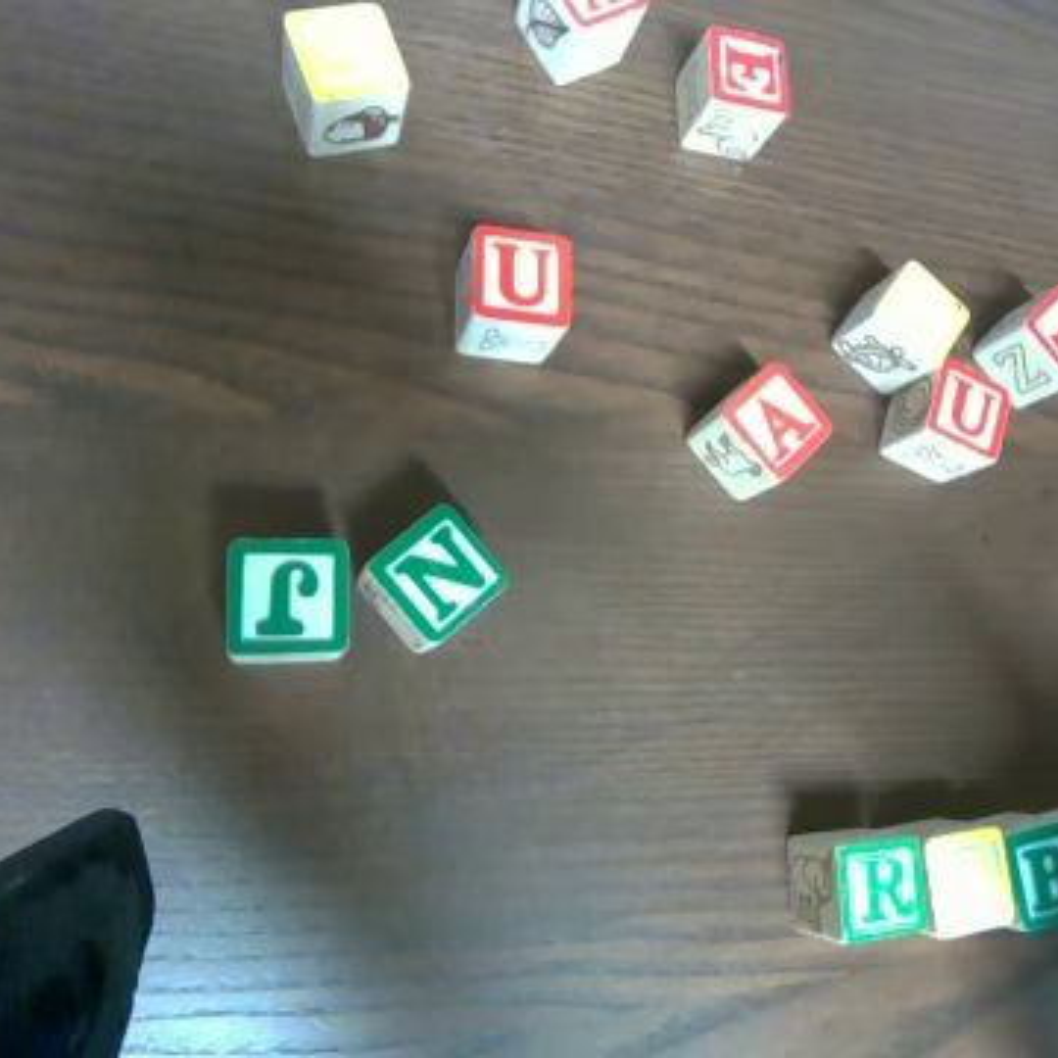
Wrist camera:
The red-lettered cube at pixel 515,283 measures 3.4 cm across.
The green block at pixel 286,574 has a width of 3.0 cm.
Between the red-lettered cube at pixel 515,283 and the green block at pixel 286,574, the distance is 10.9 cm.
